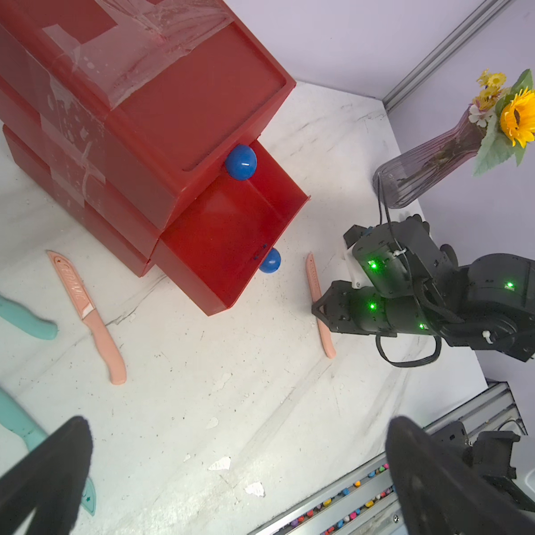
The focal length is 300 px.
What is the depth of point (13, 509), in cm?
6.4
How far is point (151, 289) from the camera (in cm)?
40.4
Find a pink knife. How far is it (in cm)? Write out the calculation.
Pixel: (108, 351)
Edges: (59, 254), (123, 383)
Apparent size = √((123 - 59)² + (383 - 254)²) = 144 px
Real size ≈ 16.5 cm
Depth = focal length × real size / apparent size = 300 × 16.5 / 144 = 34.4 cm
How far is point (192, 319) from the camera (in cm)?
41.4
